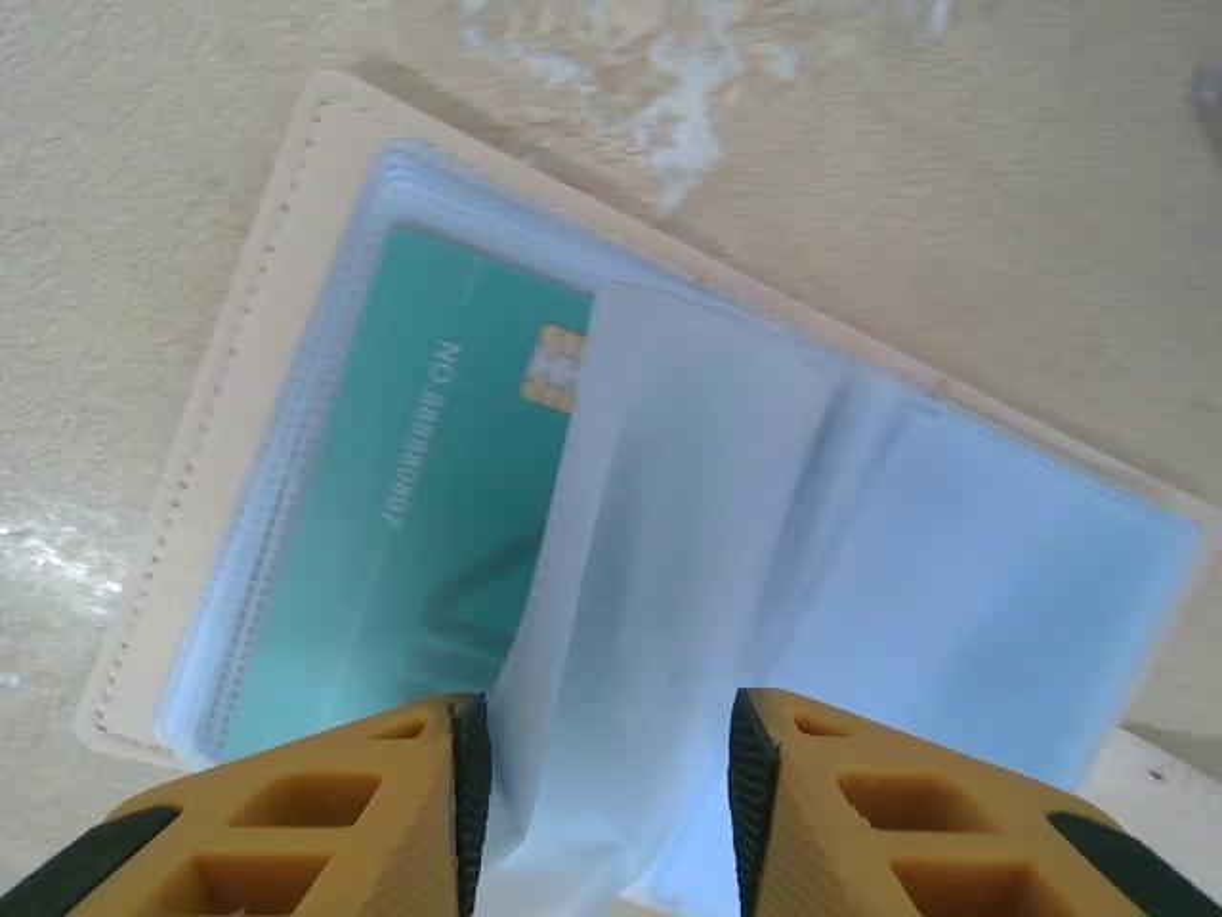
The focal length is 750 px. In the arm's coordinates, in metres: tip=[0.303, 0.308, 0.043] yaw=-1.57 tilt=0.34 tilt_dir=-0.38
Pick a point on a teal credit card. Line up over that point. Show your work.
Teal credit card: pixel (401, 497)
Where the gripper would land: (604, 693)
Gap right in the picture ~ -0.028 m
Gap up in the picture ~ 0.024 m
Picture right, in the arm's axes = (cos(yaw), sin(yaw)) = (cos(-1.57), sin(-1.57)) = (0.001, -1.000)
Picture up, in the arm's axes = (-sin(yaw), cos(yaw)) = (1.000, 0.001)
Move = gap right * picture right + gap up * picture up = -0.028 * (0.001, -1.000) + 0.024 * (1.000, 0.001) = (0.024, 0.028) m
New position = tip + move = (0.303, 0.308) + (0.024, 0.028) = (0.327, 0.336) m
Distance to move = sqrt(0.024**2 + 0.028**2) = 0.037 m
Lined up to begin with (within 0.02 m)? 0.037 >= 0.02, so no
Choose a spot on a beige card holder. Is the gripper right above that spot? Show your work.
Beige card holder: pixel (291, 287)
Where the gripper would land: (604, 693)
Gap right in the picture ~ -0.044 m
Gap up in the picture ~ 0.055 m
Picture right, in the arm's axes = (cos(yaw), sin(yaw)) = (cos(-1.57), sin(-1.57)) = (0.001, -1.000)
Picture up, in the arm's axes = (-sin(yaw), cos(yaw)) = (1.000, 0.001)
Move = gap right * picture right + gap up * picture up = -0.044 * (0.001, -1.000) + 0.055 * (1.000, 0.001) = (0.055, 0.044) m
New position = tip + move = (0.303, 0.308) + (0.055, 0.044) = (0.358, 0.352) m
Distance to move = sqrt(0.055**2 + 0.044**2) = 0.070 m
Lined up (within 0.02 m)? 0.070 >= 0.02, so no
